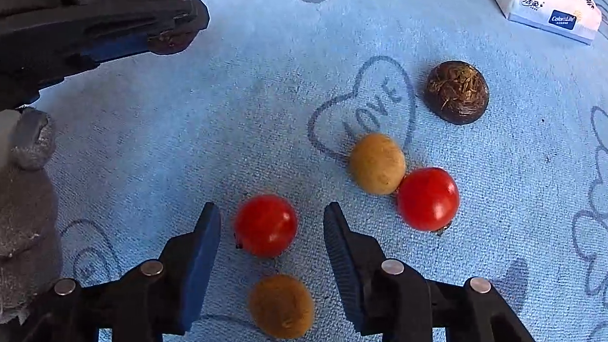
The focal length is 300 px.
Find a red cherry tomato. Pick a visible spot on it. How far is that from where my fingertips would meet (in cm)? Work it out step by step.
Where the fingertips would meet: pixel (271, 218), depth ~ 12.9 cm
Red cherry tomato: pixel (266, 222), depth ~ 11.8 cm
Forward = object depth - fingertip depth = 11.8 - 12.9 = -1.1 cm
Right of the fingertips ~ -0.2 cm
Down from the fingertips ~ -0.2 cm
Straight-line distance = sqrt(forward**2 + right**2 + down**2) = sqrt((-1.1)**2 + (-0.2)**2 + (-0.2)**2) = 1.1 cm
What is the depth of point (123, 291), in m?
0.064
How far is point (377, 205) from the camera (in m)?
0.134
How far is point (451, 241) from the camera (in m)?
0.117
